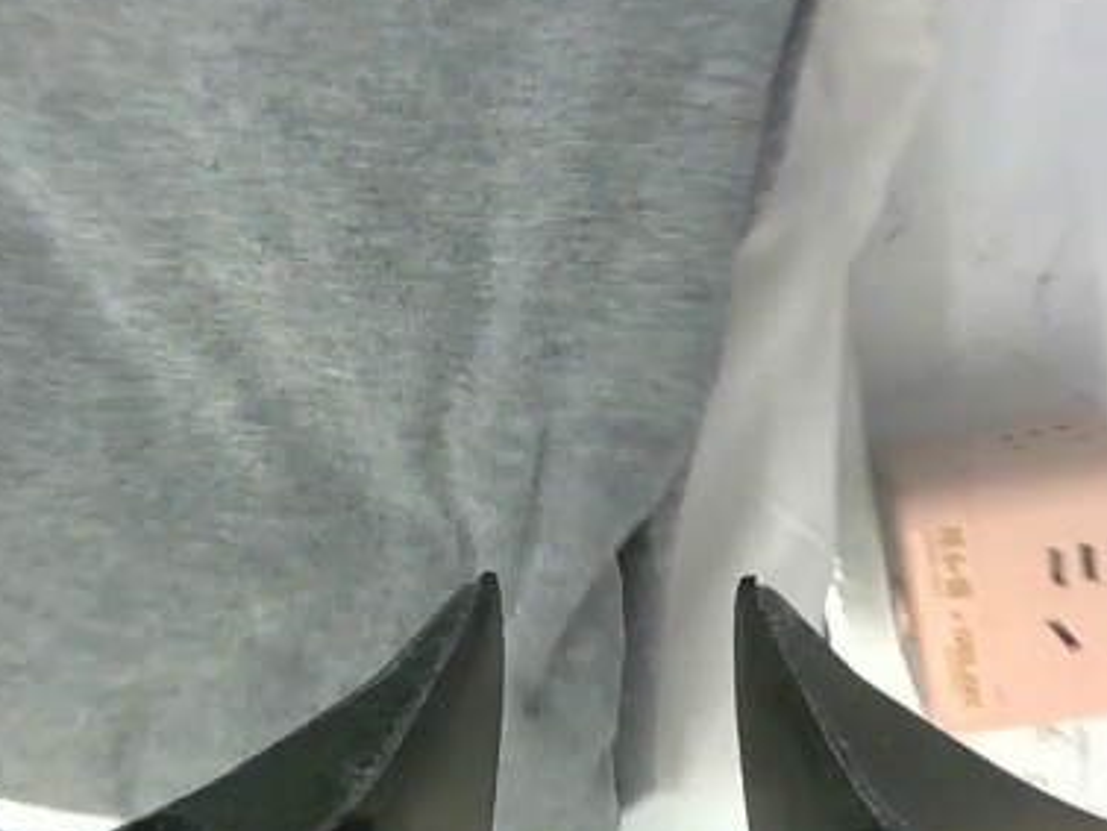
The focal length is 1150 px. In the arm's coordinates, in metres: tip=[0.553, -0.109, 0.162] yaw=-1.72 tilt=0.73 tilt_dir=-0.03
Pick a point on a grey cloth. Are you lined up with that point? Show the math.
Grey cloth: pixel (236, 162)
Where the gripper would land if lowered straight down: (644, 543)
Offset right in the image ~ -0.067 m
Offset up in the image ~ 0.063 m
Image right, in the arm's axes = (cos(yaw), sin(yaw)) = (cos(-1.72), sin(-1.72)) = (-0.149, -0.989)
Image up, in the arm's axes = (-sin(yaw), cos(yaw)) = (0.989, -0.149)
Move = offset right * image right + offset up * image up = -0.067 * (-0.149, -0.989) + 0.063 * (0.989, -0.149) = (0.072, 0.057) m
Goal = tip + move = (0.553, -0.109) + (0.072, 0.057) = (0.625, -0.052) m
Distance to move = sqrt(0.072**2 + 0.057**2) = 0.092 m
Lined up (within 0.02 m)? 0.092 >= 0.02, so no
